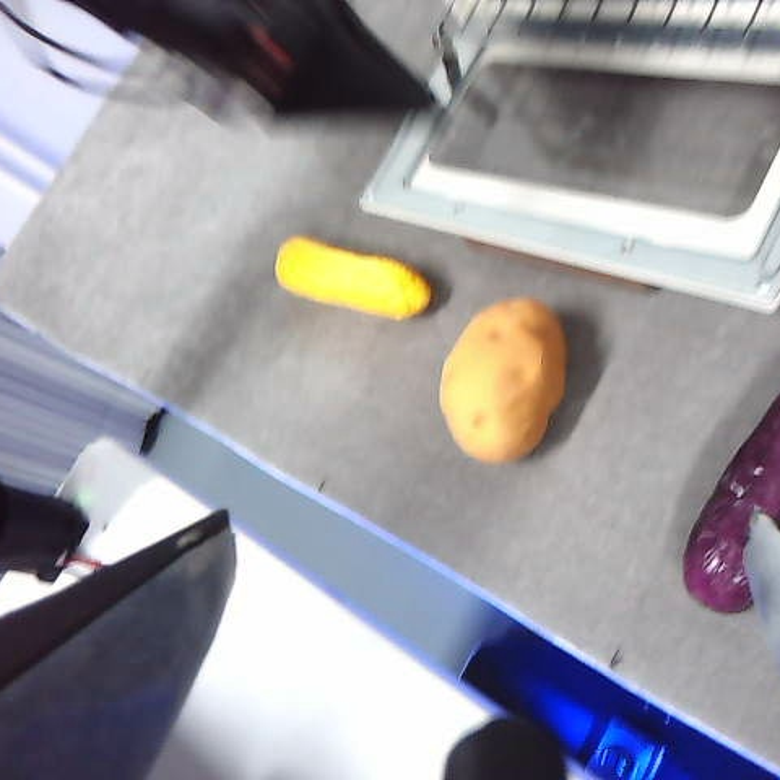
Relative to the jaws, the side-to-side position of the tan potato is 0.3 inches to the right.
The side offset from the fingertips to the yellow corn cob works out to 4.6 inches to the left.
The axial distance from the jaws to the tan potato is 9.6 inches.
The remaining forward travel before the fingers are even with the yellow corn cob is 14.9 inches.
